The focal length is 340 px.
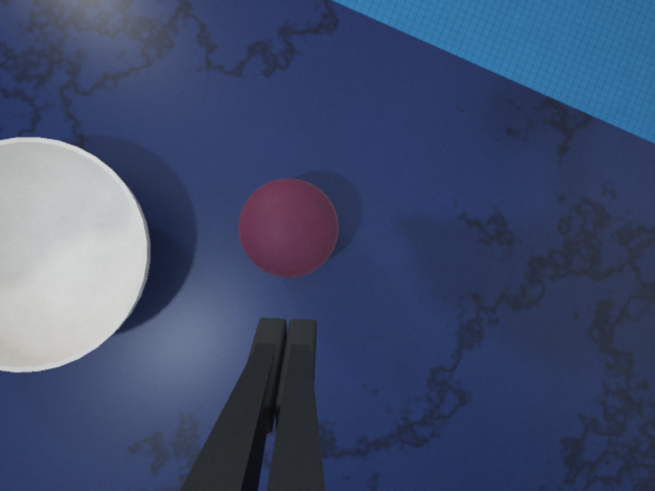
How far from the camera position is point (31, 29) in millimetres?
257

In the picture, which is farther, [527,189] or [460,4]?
[460,4]

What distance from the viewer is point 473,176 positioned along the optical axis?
0.269 metres

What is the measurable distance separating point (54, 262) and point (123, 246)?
5.1 cm

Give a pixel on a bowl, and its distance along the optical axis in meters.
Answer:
(64, 253), 0.248 meters

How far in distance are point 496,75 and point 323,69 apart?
5.54 inches

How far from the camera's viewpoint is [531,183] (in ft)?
0.887

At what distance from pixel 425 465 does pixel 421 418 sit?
0.036m

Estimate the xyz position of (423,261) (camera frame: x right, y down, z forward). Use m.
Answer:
(0.075, 0.013, 0.264)

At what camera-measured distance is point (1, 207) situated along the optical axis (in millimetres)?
237

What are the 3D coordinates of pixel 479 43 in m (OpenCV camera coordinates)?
(0.529, -0.703, 1.166)

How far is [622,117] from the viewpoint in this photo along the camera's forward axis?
3.872 feet

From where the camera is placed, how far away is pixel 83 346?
0.219 meters

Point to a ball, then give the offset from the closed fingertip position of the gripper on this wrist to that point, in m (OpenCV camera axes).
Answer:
(288, 227), offset (-0.010, -0.038, 0.086)

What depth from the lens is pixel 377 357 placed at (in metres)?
0.260

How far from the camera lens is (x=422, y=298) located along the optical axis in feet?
0.863

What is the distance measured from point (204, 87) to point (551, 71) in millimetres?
1359
